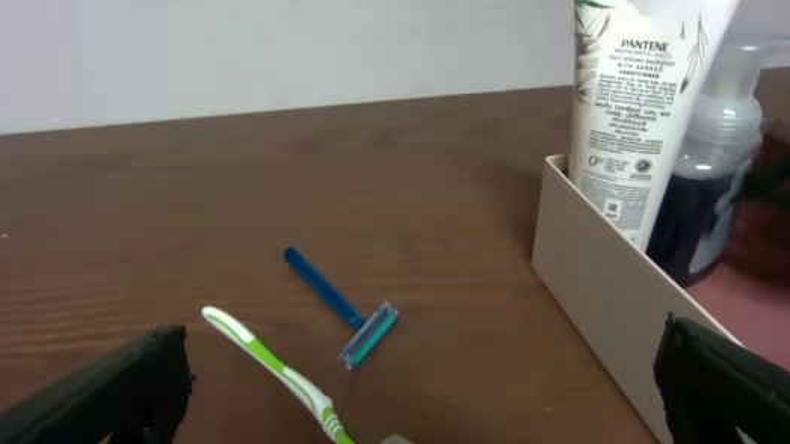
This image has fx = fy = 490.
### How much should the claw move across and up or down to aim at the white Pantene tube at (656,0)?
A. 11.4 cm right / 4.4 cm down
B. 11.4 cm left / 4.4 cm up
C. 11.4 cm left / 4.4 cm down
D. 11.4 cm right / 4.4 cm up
D.

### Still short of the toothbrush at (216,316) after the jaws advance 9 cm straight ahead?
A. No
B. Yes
B.

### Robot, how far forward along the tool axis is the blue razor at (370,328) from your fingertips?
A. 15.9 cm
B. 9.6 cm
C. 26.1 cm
A.

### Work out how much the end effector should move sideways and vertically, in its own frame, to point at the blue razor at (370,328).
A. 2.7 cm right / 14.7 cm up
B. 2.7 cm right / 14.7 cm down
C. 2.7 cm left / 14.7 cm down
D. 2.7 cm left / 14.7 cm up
C.

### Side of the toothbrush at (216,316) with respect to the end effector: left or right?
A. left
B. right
A.

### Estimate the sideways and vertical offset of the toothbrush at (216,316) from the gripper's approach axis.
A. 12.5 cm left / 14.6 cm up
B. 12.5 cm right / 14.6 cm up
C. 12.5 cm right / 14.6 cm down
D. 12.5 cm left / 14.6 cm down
D.

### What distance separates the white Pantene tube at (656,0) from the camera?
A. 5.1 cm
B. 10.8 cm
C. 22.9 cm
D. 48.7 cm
C.

